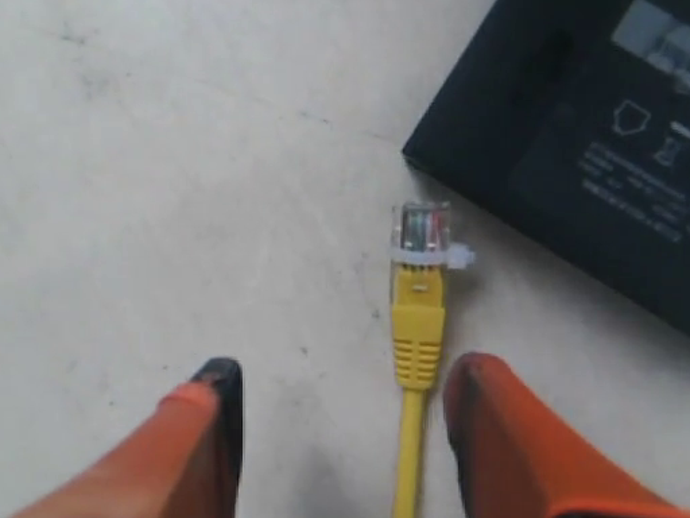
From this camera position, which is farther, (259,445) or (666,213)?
(259,445)

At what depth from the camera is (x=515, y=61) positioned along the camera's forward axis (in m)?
0.119

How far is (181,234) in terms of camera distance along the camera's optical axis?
0.152 m

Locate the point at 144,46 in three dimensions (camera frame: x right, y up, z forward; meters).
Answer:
(-0.045, 0.048, 0.150)

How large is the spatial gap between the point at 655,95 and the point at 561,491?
7.4 cm

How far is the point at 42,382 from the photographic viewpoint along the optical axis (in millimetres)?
159

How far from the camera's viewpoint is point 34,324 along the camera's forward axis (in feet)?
0.518

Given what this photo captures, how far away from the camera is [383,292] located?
0.486 ft

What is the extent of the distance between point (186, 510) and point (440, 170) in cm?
7.2

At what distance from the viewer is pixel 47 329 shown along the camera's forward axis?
0.158 metres

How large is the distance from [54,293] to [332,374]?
6.7 cm

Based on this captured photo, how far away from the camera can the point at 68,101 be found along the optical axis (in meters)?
0.153

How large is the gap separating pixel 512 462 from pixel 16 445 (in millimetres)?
123

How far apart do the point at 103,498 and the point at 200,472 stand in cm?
1.8

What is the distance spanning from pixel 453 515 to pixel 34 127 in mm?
129

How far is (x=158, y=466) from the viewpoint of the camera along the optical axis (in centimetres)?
8.2

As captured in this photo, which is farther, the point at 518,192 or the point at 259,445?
the point at 259,445

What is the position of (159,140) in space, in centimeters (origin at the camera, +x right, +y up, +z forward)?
(-4.2, 2.7, 15.1)

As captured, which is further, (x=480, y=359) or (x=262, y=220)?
(x=262, y=220)

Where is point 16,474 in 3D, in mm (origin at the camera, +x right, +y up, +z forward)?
(-77, -50, 161)

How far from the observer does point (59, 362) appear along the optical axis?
0.158 m
